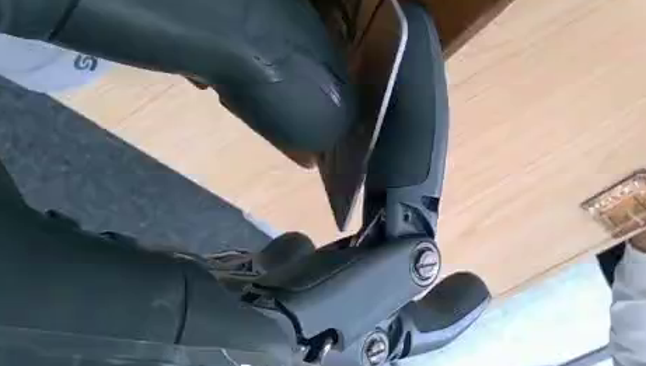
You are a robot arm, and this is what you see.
How far away from the viewer does the spot at pixel (x=223, y=150) sit, in cm? Roughly is fine.
=> 35
How far away does the spot at pixel (x=580, y=225) sit from the point where this was shot, in cm? Roughly is fine.
=> 50
checking depth order, the spot at pixel (x=500, y=201) or the spot at pixel (x=557, y=248) nearer the camera?
=> spot at pixel (x=500, y=201)
Estimate, in the real 3D scene, the distance from the spot at pixel (x=636, y=174) to the spot at pixel (x=223, y=150). Report lengths in cm. Roughly is fine.
=> 32
Is the spot at pixel (x=636, y=174) more remote from the camera than the spot at pixel (x=212, y=138)? (Y/N)
=> Y
Now find how far the spot at pixel (x=208, y=209) is from the spot at pixel (x=212, y=138). Report lengths in cm. Roughly is fine.
=> 134
